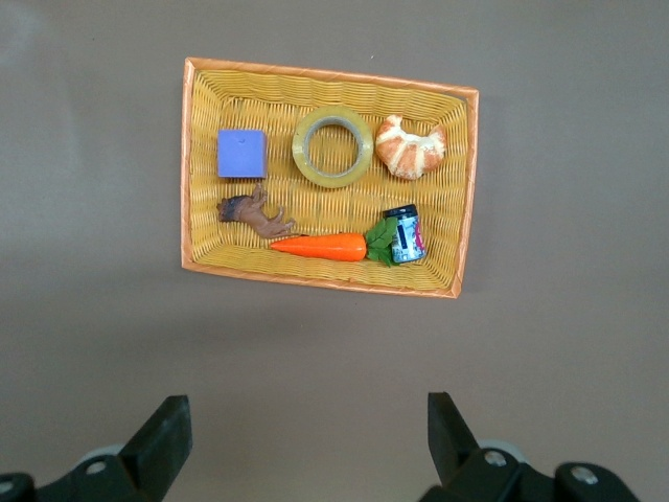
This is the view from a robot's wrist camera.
Operator: What left-right shift would put the TCP in line with the cube near (x=243, y=146)?
a) left: 11.1 centimetres
b) right: 11.1 centimetres
Robot: a
Operator: What is the separation between the fingertips and the carrot near (x=338, y=246)?
a) 88.6 centimetres
b) 42.7 centimetres
c) 20.6 centimetres
Robot: b
Operator: How much up-down offset separates the cube near (x=243, y=146) from the TCP's approach line in the tool frame?
a) up: 15.6 centimetres
b) down: 15.6 centimetres
Robot: a
Operator: how far forward along the tool axis is the cube near (x=243, y=146) relative to the finger tips
a) 39.7 centimetres
b) 139.9 centimetres
c) 91.9 centimetres
d) 60.4 centimetres
Robot: a
